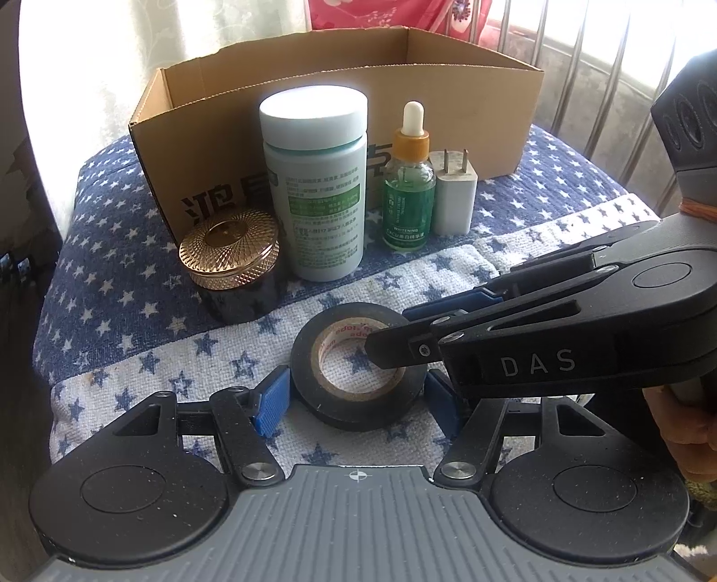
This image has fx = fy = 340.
[request] Find the true width of the white pill bottle. Report lengths in cm. Answer in a sentence.
[reply] The real width of the white pill bottle is roughly 4.8 centimeters.
[request] Which of these two is further from the camera: the white charger plug, the black tape roll? Answer in a sentence.
[reply] Of the white charger plug and the black tape roll, the more remote from the camera is the white charger plug.
[request] how far is the white charger plug at <456, 178> from the cardboard box at <195, 132> in real life
Report lengths in cm. Answer in a sentence.
[reply] A straight line from the cardboard box at <195, 132> to the white charger plug at <456, 178> would be 15.8 centimeters long.
